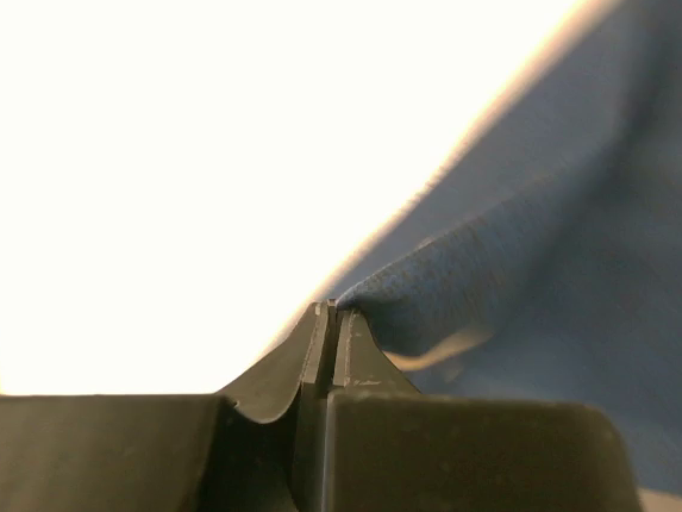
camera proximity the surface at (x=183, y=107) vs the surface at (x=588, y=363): the surface at (x=588, y=363)
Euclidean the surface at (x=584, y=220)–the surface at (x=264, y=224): 0.17 m
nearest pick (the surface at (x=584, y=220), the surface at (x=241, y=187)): the surface at (x=584, y=220)
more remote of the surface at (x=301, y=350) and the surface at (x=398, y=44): the surface at (x=398, y=44)
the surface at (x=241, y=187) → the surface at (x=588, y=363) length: 0.21 m
